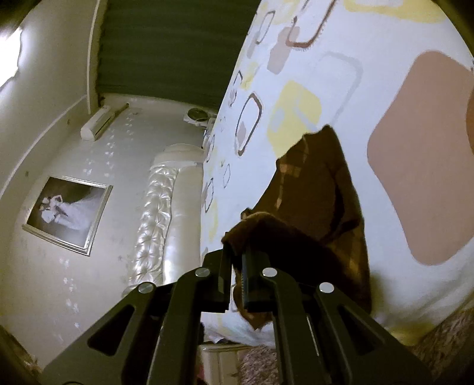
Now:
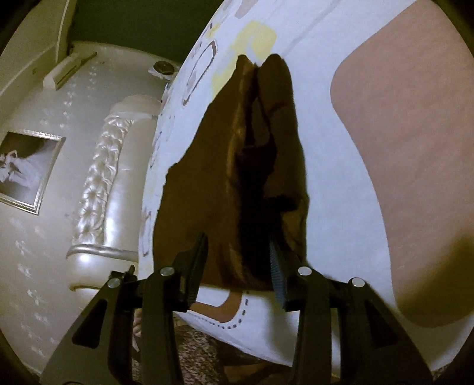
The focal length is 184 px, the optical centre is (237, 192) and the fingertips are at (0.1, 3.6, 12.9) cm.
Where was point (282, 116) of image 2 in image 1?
[342, 174]
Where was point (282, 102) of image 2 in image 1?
[341, 164]
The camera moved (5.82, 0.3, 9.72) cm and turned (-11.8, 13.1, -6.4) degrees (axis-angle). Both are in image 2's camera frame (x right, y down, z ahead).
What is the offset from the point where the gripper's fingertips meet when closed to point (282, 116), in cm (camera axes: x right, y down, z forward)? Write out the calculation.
Match in image 1: (342, 174)
Lens distortion: too large to triangulate
Depth by eye ≈ 13.8 cm
Right of the camera ≈ 3.7 cm
Down from the camera ≈ -6.2 cm
Offset = (right, down, depth) − fingertips = (3.7, -6.2, 13.8) − (0.1, 3.6, 12.9) = (3.6, -9.8, 0.9) cm
If I closed now, would that point be between the fingertips? no
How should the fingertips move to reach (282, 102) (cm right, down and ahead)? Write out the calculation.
Match in image 1: (341, 164)
Lens distortion: too large to triangulate
Depth by eye ≈ 14.2 cm
Right of the camera ≈ 3.9 cm
Down from the camera ≈ -7.7 cm
Offset = (right, down, depth) − fingertips = (3.9, -7.7, 14.2) − (0.1, 3.6, 12.9) = (3.8, -11.3, 1.3) cm
If I closed now, would that point be between the fingertips? no
